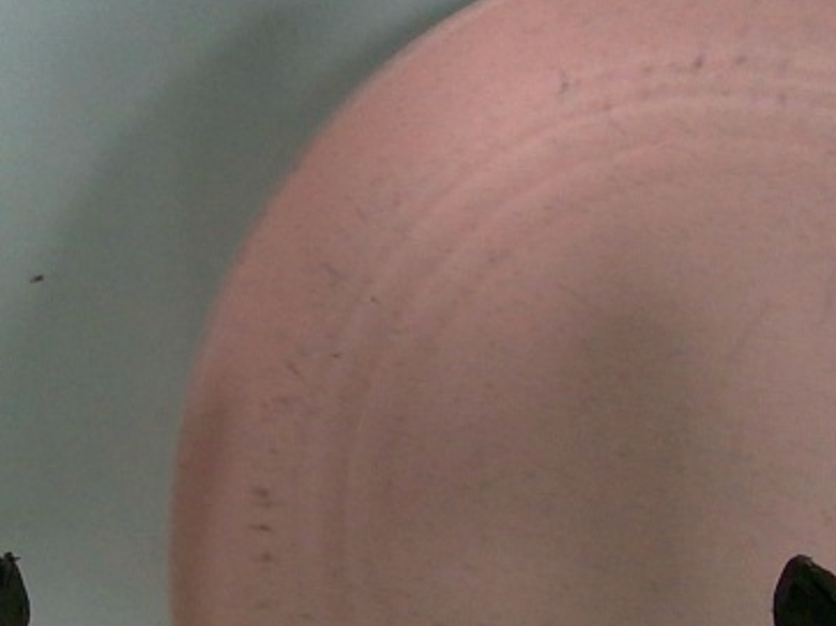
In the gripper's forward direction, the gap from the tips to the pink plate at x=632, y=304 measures 3.6 in.
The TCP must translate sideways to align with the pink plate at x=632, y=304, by 2.3 in to the right.
